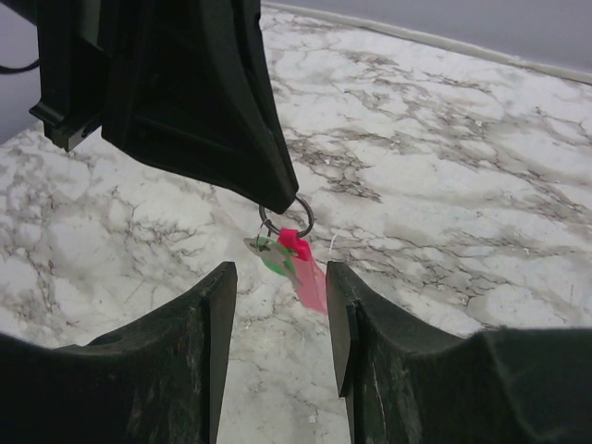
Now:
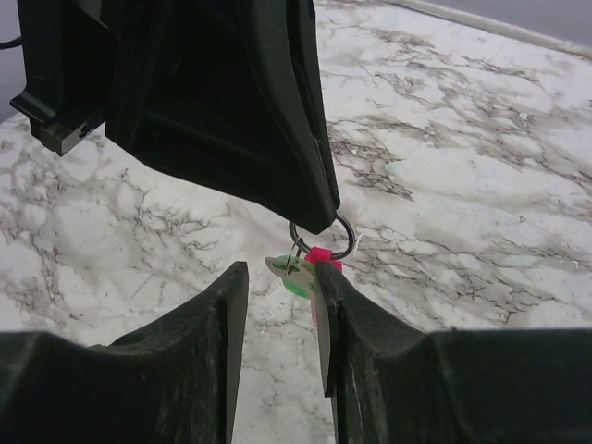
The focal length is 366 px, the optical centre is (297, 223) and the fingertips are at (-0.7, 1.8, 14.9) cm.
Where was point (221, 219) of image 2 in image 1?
[206, 228]
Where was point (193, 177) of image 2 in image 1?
[175, 168]
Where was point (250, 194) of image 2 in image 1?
[223, 182]
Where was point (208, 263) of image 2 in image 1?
[195, 267]
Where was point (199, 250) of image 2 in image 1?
[187, 256]
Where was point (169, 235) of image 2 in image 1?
[158, 244]
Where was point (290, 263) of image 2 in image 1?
[261, 242]
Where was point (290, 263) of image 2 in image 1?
[261, 242]
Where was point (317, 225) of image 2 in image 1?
[279, 205]
